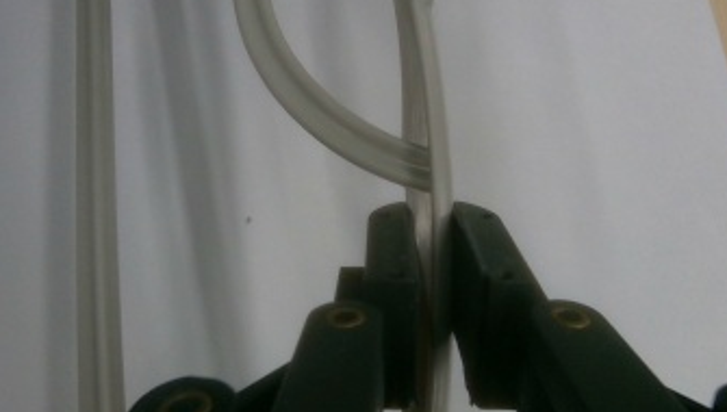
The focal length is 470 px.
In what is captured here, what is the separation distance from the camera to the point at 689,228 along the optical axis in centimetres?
29.1

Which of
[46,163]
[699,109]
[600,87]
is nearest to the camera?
[46,163]

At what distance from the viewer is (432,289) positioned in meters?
0.089

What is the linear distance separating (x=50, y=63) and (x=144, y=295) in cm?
9.4

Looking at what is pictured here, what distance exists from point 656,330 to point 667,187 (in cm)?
9.2

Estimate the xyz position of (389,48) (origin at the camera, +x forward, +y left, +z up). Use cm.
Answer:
(23.6, -1.3, 7.9)

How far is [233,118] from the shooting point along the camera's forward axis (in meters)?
0.202

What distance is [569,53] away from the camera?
282mm

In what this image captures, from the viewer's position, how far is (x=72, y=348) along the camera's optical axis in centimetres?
16.6

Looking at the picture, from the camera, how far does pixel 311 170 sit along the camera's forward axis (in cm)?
21.0

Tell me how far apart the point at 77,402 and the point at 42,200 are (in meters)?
0.071

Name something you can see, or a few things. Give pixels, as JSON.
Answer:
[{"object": "hanger", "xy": [419, 57]}]

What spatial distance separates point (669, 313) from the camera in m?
0.272

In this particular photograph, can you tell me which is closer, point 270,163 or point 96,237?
point 96,237

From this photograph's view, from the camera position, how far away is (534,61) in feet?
0.888

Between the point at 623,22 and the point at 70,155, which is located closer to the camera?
the point at 70,155

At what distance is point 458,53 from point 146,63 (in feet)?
0.499

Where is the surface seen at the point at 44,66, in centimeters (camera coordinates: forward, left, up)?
(18.1, 11.8, 5.2)
